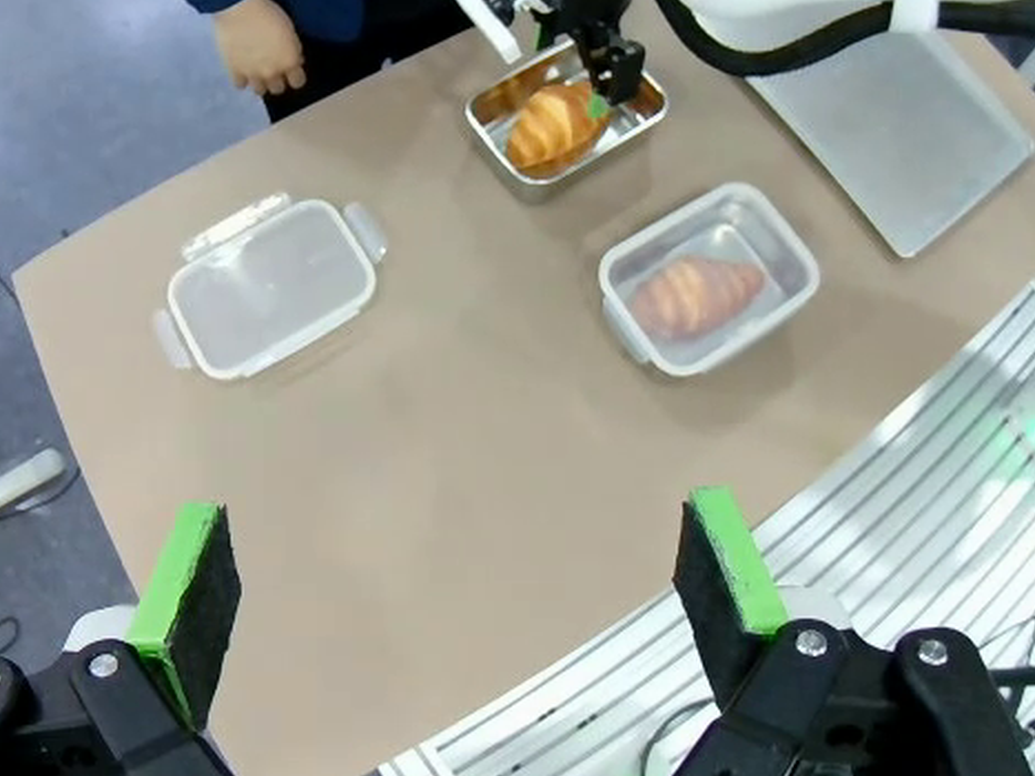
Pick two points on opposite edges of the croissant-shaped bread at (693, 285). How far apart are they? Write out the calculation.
Actual span ≈ 7.4 cm
Opposite edges: (680, 258), (715, 328)
Span in pixels = √((715 − 680)² + (328 − 258)²) = 78 px
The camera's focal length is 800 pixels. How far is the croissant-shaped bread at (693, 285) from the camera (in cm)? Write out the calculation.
Depth = focal length × actual span / span in pixels = 800 × 7.4 / 78 = 75.9 cm
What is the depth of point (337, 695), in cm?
61.1
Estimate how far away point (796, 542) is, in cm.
78.6
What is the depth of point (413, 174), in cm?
80.3
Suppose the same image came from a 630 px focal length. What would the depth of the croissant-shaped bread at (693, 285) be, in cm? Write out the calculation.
Depth = focal length × actual span / span in pixels = 630 × 7.4 / 78 = 59.8 cm
